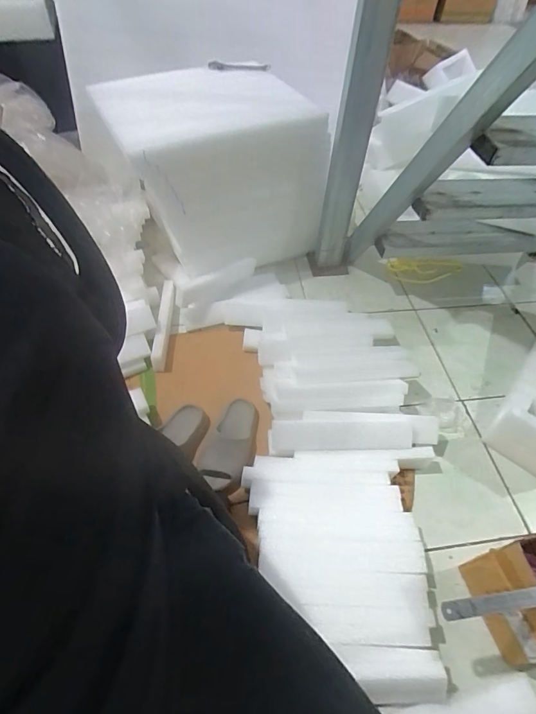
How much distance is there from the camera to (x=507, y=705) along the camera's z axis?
759 millimetres

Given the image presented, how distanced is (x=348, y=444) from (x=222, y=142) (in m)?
0.911

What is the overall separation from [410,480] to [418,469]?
0.045m

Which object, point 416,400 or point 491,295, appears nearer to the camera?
point 416,400

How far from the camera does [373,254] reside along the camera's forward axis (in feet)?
5.537

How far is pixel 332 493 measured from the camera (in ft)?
3.191

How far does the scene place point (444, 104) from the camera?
4.503 ft

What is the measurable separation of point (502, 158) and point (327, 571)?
0.960 meters

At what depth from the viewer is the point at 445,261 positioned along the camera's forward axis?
5.564ft

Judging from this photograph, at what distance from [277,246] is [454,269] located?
780mm

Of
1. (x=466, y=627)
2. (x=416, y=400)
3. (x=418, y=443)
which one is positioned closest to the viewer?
(x=466, y=627)

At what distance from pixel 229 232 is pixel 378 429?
2.729 ft

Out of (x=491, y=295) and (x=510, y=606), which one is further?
(x=491, y=295)

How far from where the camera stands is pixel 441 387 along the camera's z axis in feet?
4.184

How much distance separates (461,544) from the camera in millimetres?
1001

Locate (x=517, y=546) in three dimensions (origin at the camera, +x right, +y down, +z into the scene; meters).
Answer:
(0.485, 0.369, 0.767)

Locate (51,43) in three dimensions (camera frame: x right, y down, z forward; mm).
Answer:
(-689, -999, 1256)

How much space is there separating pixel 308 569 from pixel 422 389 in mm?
664

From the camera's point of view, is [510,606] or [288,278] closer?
[510,606]

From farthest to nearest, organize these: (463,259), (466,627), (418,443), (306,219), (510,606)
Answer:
(463,259) → (306,219) → (418,443) → (466,627) → (510,606)

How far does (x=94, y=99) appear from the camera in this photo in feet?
3.711

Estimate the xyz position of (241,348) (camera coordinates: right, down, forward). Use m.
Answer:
(-0.087, -0.029, 1.318)

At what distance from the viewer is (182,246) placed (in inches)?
53.05
